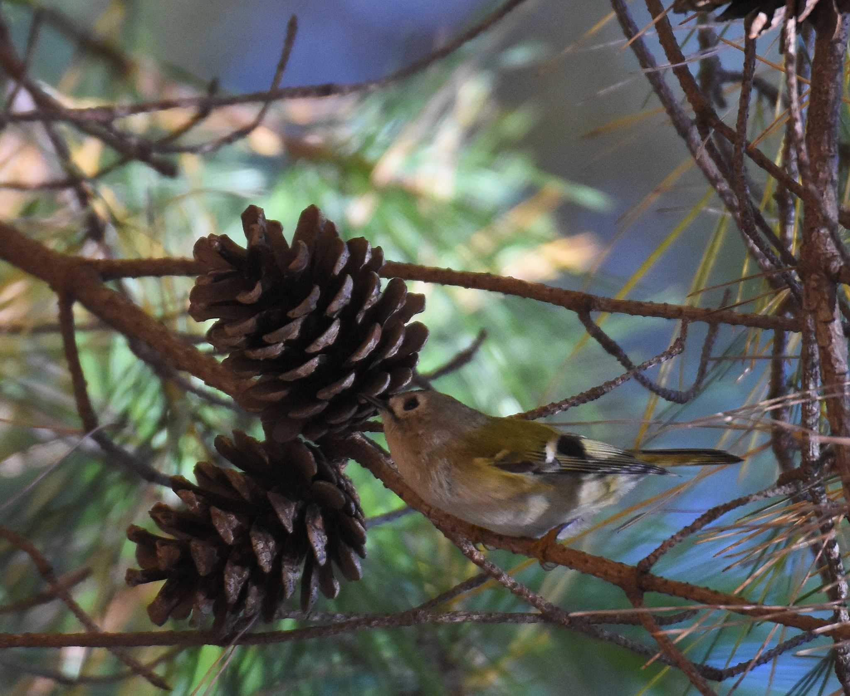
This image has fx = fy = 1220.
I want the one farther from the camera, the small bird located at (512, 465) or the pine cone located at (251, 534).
The small bird
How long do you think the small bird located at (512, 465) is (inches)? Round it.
4 inches
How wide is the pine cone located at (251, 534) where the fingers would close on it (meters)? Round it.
0.05 meters
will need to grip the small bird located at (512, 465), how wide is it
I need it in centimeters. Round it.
3 centimeters
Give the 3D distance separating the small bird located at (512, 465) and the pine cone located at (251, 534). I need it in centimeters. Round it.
9 centimeters
